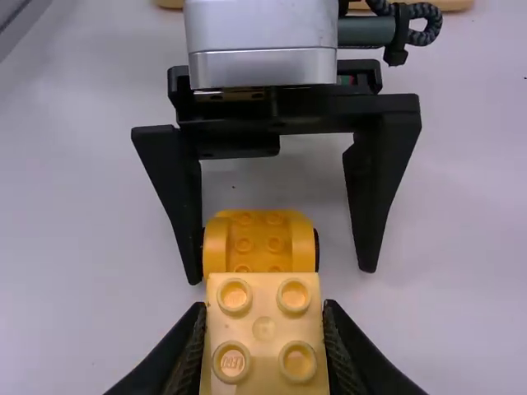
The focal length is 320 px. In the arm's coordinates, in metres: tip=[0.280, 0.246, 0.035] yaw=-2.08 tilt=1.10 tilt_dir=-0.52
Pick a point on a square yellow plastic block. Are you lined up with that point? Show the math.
Square yellow plastic block: at (264, 336)
Going straight down, the gripper lands at: (266, 319)
Error right in the picture ~ 0.000 m
Error up in the picture ~ -0.006 m
Picture right, in the arm's axes = (cos(yaw), sin(yaw)) = (cos(-2.08), sin(-2.08)) = (-0.487, -0.873)
Picture up, in the arm's axes = (-sin(yaw), cos(yaw)) = (0.873, -0.487)
Move = error right * picture right + error up * picture up = 0.000 * (-0.487, -0.873) + (-0.006) * (0.873, -0.487) = (-0.005, 0.003) m
Target = tip + move = (0.280, 0.246) + (-0.005, 0.003) = (0.275, 0.249) m
Distance to move = sqrt((-0.005)**2 + 0.003**2) = 0.006 m
Lined up (within 0.02 m)? 0.006 < 0.02, so yes
